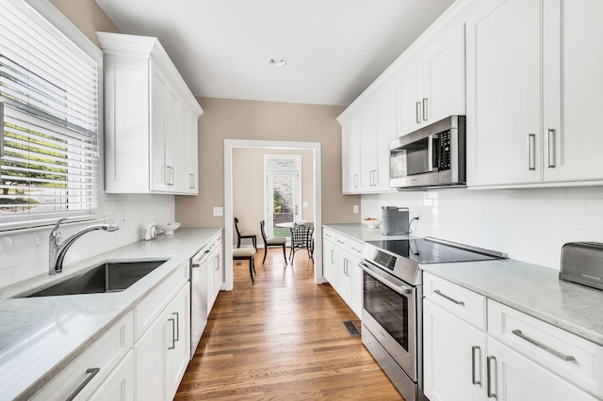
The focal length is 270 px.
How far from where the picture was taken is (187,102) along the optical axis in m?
3.08

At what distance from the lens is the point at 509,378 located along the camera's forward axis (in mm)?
1090

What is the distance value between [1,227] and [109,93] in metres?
1.25

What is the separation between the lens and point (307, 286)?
3.86 metres

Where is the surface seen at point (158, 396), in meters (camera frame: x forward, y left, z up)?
(1.40, 0.74, -1.02)

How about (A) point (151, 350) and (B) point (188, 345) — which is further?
(B) point (188, 345)

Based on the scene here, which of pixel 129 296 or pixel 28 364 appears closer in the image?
pixel 28 364

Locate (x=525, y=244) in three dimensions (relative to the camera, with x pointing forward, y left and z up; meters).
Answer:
(1.65, -1.36, -0.27)

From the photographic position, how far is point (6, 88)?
121 cm

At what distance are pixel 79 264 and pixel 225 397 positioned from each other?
4.09 feet

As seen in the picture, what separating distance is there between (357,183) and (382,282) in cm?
166

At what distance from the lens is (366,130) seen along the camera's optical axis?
3.18 metres

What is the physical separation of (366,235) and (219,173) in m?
2.18

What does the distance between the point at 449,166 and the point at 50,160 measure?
237 centimetres

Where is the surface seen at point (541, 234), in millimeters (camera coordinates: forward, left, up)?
(1560, -1380, -198)

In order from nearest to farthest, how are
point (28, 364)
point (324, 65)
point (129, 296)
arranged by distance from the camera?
point (28, 364)
point (129, 296)
point (324, 65)

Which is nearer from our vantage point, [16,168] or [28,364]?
[28,364]

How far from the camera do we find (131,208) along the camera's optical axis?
2436mm

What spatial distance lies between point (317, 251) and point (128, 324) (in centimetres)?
311

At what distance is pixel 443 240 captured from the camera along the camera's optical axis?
7.79ft

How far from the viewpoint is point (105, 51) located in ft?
6.61

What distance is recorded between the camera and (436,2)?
200 centimetres

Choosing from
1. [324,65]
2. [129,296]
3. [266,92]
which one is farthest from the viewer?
[266,92]
